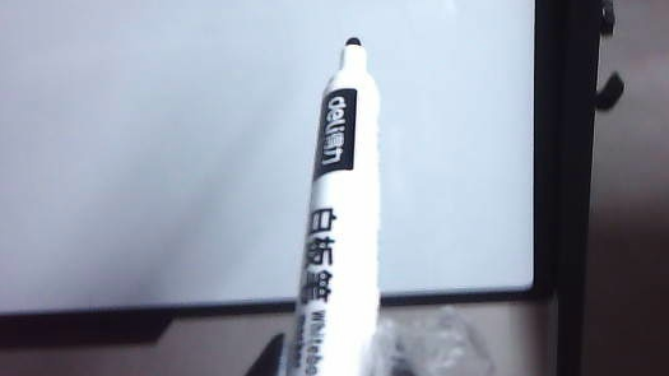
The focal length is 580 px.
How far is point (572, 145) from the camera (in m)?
0.397
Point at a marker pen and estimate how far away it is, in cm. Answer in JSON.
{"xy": [338, 298], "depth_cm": 9.9}
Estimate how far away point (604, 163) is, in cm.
170.9
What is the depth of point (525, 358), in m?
0.504
